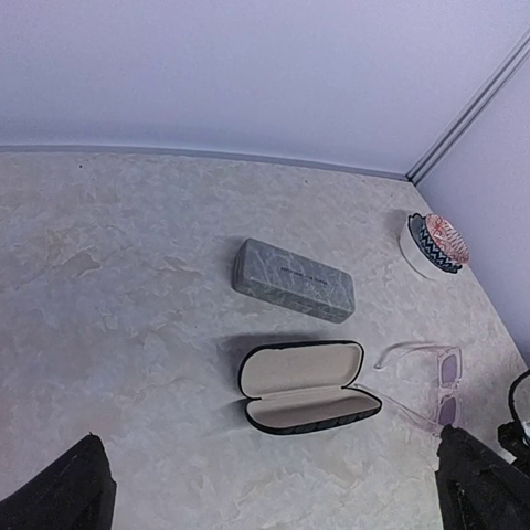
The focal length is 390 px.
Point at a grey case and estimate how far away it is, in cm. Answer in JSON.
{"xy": [272, 275], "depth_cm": 46.9}
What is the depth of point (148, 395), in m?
0.348
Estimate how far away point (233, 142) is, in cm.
65.4
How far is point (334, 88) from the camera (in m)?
0.632
